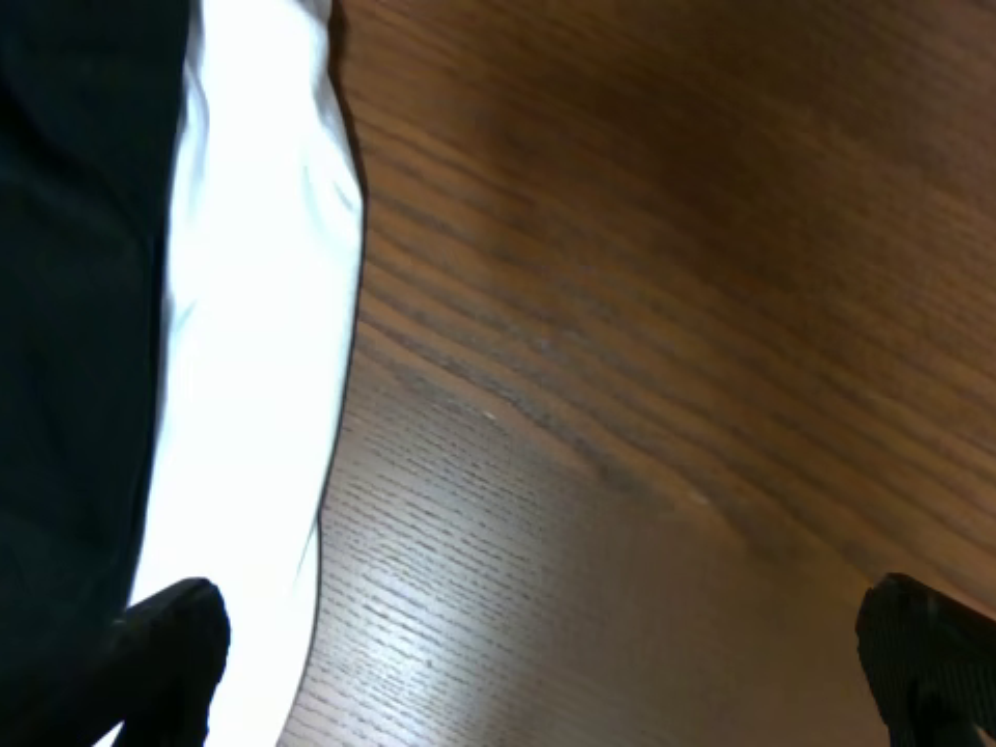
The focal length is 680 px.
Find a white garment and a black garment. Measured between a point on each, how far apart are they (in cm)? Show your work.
White garment: at (266, 198), depth ≈ 21.7 cm
Black garment: at (28, 84), depth ≈ 20.1 cm
Gap across the image ≈ 7.3 cm
Depth gap = 21.7 - 20.1 = 1.6 cm
Total distance = √(gap across the image² + depth gap²) = √(7.3² + 1.6²) = 7.5 cm
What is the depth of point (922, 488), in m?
0.24
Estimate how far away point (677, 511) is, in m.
0.24
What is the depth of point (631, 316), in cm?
23.2
